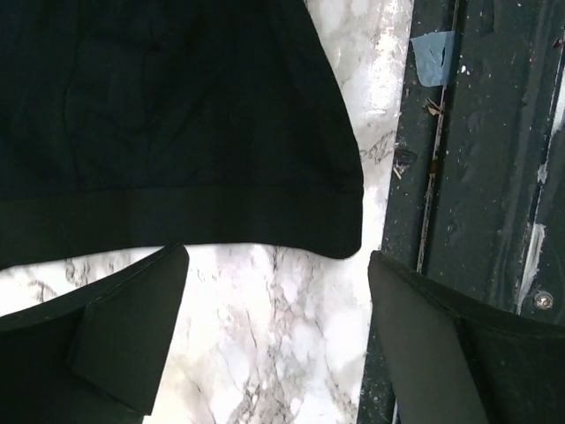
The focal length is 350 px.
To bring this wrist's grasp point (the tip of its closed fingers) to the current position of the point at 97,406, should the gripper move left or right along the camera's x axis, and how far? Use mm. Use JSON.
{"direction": "left", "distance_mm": 39}

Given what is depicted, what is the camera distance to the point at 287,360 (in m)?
0.235

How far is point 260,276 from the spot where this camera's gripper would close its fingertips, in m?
0.081

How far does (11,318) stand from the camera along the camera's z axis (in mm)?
69

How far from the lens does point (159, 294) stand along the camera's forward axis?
11.7cm

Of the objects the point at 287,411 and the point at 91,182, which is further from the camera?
the point at 287,411

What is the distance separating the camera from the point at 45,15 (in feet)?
0.649

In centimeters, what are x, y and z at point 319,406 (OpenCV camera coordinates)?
(2.4, 13.3, 24.0)

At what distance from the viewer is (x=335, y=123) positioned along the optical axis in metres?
0.206

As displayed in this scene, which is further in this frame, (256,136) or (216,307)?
(216,307)

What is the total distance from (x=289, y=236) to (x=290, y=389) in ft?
0.360

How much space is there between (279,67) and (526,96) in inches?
5.92

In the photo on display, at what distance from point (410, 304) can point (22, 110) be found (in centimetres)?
23.8

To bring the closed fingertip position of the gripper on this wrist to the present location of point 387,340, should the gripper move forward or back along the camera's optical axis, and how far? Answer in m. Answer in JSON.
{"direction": "back", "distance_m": 0.032}

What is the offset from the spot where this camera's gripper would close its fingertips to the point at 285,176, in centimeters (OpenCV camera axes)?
(0.7, -4.3, 6.2)

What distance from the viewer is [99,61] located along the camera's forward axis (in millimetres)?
200

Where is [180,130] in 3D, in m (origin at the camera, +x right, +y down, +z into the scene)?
(-0.062, -0.051, 0.206)

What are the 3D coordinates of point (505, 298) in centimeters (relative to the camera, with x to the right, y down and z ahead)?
(14.4, 5.4, 22.4)

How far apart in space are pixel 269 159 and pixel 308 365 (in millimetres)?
141

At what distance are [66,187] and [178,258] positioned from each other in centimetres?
12.2

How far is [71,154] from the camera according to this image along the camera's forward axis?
0.208m

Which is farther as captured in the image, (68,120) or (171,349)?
(171,349)

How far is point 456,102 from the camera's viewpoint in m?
0.210

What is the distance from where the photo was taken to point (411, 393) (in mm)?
94

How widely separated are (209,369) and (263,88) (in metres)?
0.188
